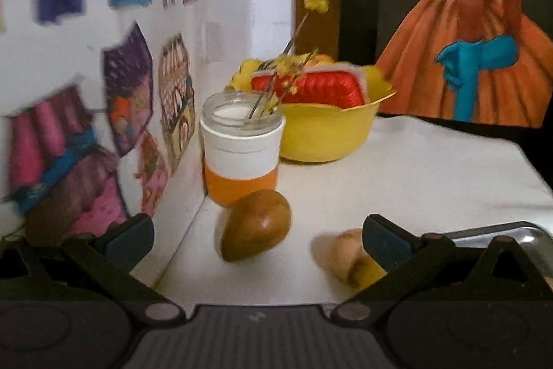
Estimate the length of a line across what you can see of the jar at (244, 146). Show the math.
Actual span ≈ 7.4 cm
Edges: (204, 150), (279, 143)
Span in pixels = sqrt((279 - 204)^2 + (150 - 143)^2) = 75 px
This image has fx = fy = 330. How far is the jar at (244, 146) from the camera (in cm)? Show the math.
Depth = focal length * actual span / span in pixels = 330 * 7.4 / 75 = 32.6 cm
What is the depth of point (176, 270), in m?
0.263
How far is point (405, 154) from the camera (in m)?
0.444
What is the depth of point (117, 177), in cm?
17.1
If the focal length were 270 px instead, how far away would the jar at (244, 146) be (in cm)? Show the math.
Depth = focal length * actual span / span in pixels = 270 * 7.4 / 75 = 26.6 cm
